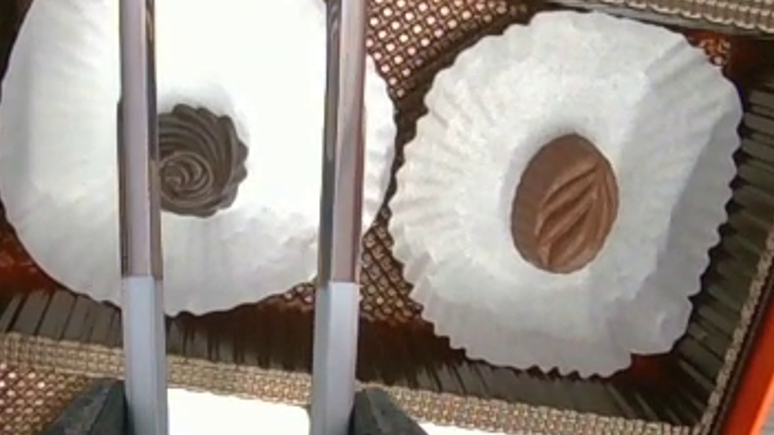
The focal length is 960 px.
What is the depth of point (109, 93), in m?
0.234
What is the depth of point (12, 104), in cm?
23.1
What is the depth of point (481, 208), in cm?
25.7
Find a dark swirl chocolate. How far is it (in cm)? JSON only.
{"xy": [203, 160], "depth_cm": 23.9}
